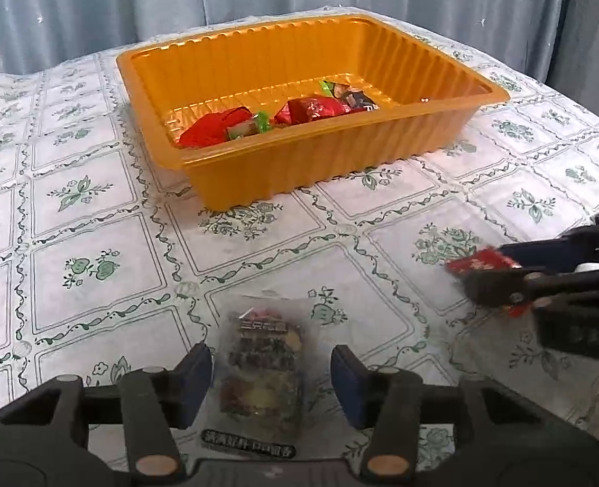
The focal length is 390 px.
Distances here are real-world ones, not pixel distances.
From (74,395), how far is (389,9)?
1.082 metres

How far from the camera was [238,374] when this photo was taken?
15.0 centimetres

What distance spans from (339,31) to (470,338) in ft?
1.117

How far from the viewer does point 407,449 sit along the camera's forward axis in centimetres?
6.4

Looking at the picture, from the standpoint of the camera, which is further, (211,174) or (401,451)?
(211,174)

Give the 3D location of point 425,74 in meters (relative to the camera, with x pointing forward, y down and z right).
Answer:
(0.335, -0.159, 0.120)

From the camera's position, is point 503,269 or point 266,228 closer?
point 503,269

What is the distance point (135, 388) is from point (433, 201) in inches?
9.23

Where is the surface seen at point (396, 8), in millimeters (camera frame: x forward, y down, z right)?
(892, -620, 265)

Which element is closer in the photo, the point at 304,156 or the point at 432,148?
the point at 304,156

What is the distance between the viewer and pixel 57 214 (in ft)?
0.818

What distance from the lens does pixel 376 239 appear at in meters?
0.238

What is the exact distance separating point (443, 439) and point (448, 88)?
0.287 meters

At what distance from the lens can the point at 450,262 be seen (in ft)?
0.739

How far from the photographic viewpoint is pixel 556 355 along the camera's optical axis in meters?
0.177

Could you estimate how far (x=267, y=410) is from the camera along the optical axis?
0.139 m

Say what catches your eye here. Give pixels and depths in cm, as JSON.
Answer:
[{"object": "red packet", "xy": [476, 260], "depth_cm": 20.7}, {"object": "orange tray", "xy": [310, 170], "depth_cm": 25.5}]

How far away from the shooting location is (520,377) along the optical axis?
169 mm
